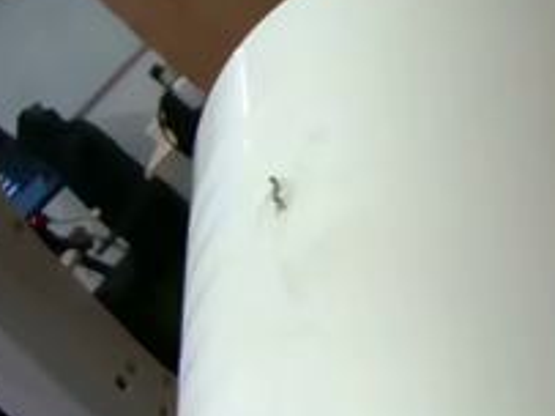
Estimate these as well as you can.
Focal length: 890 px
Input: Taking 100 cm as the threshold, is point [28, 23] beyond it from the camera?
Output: Yes.
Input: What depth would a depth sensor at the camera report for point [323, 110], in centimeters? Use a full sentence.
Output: Along the camera's viewing axis, point [323, 110] is 9 cm out.
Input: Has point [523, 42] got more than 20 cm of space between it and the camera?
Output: No.
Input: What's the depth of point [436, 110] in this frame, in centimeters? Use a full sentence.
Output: Seen from the camera, point [436, 110] lies at a depth of 8 cm.
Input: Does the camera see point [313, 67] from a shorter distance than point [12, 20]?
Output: Yes.
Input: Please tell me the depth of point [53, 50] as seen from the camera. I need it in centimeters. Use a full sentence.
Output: Point [53, 50] is at a depth of 269 cm.
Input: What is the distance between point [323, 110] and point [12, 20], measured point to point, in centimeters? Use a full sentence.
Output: The distance separating point [323, 110] and point [12, 20] is roughly 276 cm.
